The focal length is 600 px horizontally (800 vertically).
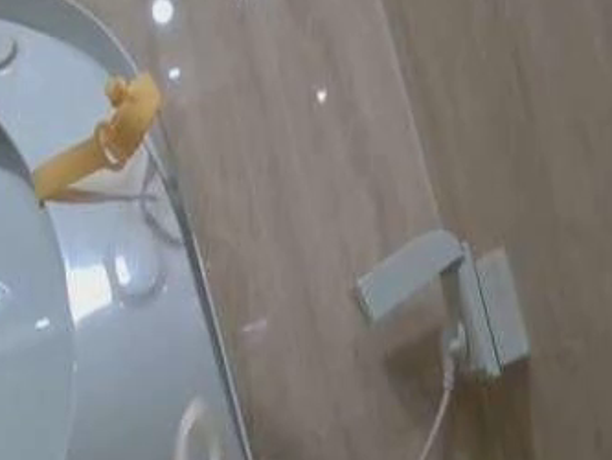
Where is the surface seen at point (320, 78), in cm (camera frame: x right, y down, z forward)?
(1.8, -14.8, 81.3)

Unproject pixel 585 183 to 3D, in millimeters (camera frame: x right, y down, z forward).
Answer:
(210, -26, 455)

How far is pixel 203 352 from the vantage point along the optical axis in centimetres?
35.0

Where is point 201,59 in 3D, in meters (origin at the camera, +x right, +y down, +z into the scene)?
(-0.140, -0.167, 0.814)

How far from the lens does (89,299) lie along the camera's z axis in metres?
0.370

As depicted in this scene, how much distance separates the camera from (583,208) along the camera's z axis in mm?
462

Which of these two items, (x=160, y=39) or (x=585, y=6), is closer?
(x=585, y=6)

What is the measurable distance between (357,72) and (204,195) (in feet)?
0.775

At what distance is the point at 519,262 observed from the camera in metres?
0.576

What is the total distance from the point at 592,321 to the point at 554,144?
0.360 ft

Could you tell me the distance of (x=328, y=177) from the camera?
78.6 cm

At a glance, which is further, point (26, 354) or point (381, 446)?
point (381, 446)

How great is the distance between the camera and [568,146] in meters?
0.466

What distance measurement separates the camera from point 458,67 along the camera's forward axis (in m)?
0.638

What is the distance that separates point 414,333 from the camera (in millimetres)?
747

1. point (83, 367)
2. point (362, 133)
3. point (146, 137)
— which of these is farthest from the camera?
point (362, 133)

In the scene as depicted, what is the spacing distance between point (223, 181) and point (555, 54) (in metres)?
0.437

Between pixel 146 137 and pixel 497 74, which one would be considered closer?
pixel 146 137

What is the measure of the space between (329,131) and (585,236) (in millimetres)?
395

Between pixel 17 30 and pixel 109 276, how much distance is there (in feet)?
0.715

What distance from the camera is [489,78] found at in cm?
57.5

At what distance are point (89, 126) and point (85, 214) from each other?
0.190 ft

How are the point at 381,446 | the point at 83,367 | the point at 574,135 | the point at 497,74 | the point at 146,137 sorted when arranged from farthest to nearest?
the point at 381,446, the point at 497,74, the point at 574,135, the point at 146,137, the point at 83,367
